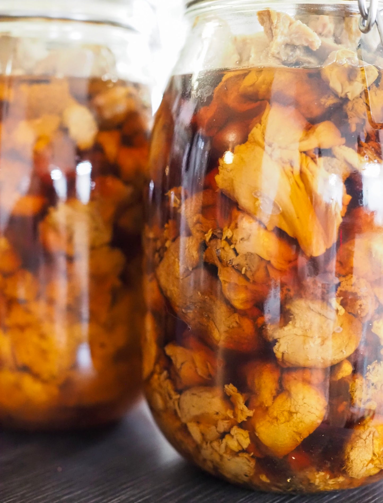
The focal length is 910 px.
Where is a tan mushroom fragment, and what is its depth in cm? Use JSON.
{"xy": [285, 182], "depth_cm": 30.9}
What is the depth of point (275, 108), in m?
0.314
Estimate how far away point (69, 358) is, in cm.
38.3
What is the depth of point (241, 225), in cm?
31.5
